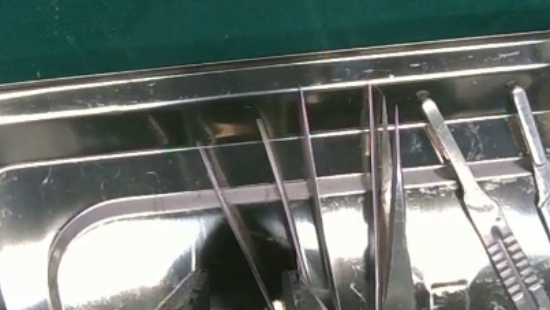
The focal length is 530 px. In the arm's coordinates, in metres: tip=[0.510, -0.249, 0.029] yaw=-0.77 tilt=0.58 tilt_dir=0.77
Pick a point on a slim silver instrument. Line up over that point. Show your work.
Slim silver instrument: pixel (232, 218)
Spot straight below the gripper: (247, 268)
Offset right in the picture ≈ -0.003 m
Offset up in the picture ≈ 0.015 m
Picture right, in the arm's axes = (cos(yaw), sin(yaw)) = (cos(-0.77), sin(-0.77)) = (0.718, -0.696)
Picture up, in the arm's axes = (-sin(yaw), cos(yaw)) = (0.696, 0.718)
Move = offset right × picture right + offset up × picture up = -0.003 × (0.718, -0.696) + 0.015 × (0.696, 0.718) = (0.008, 0.013) m
Target = tip + move = (0.510, -0.249) + (0.008, 0.013) = (0.518, -0.236) m
Length of the move = √(0.008² + 0.013²) = 0.015 m
Lined up to begin with (within 0.02 m)? 0.015 < 0.02, so yes
